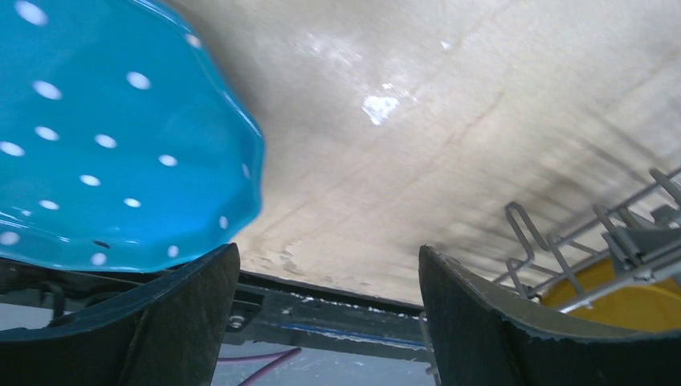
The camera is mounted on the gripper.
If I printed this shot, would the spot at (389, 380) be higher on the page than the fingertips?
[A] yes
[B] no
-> [B] no
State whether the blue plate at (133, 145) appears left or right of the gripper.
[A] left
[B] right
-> [A] left
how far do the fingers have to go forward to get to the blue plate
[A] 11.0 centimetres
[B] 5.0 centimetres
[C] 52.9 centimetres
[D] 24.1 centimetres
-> [B] 5.0 centimetres
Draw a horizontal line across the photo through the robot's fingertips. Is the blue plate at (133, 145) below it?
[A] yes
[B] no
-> [B] no
